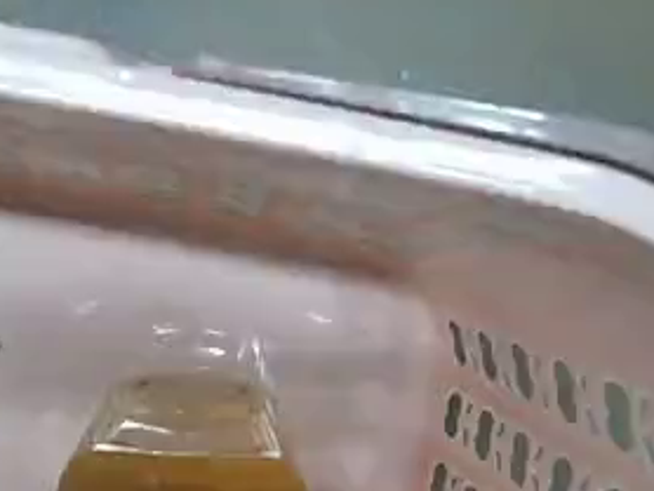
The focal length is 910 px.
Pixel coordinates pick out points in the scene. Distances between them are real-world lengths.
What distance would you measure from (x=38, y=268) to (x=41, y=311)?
13 millimetres

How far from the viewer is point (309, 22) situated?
29.2 centimetres

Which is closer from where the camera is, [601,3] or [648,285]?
[648,285]

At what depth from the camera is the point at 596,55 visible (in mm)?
304

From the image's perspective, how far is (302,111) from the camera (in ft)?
0.416

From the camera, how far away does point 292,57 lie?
29.2 cm

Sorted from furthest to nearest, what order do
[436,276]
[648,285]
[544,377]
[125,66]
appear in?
[436,276]
[544,377]
[648,285]
[125,66]

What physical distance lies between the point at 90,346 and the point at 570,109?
171 millimetres

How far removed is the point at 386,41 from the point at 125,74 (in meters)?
0.181

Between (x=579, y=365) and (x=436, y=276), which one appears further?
(x=436, y=276)

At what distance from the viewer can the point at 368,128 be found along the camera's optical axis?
127 mm

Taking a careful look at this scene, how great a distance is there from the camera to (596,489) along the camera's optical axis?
0.193 m

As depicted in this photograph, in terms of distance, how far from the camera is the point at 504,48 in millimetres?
300

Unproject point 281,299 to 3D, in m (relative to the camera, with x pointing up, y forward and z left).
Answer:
(-0.018, 0.289, 0.015)

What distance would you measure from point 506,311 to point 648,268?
9.1 centimetres

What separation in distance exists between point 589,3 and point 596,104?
0.032 meters

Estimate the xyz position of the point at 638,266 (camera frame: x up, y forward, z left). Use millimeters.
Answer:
(-4, 142, -47)

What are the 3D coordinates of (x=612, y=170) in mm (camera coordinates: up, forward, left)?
(10, 128, -38)

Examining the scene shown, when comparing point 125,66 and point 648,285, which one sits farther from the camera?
point 648,285

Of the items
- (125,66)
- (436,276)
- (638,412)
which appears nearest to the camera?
(125,66)

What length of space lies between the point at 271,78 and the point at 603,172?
1.85 inches

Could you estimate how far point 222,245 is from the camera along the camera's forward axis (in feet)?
0.931

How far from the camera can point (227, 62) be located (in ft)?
0.949
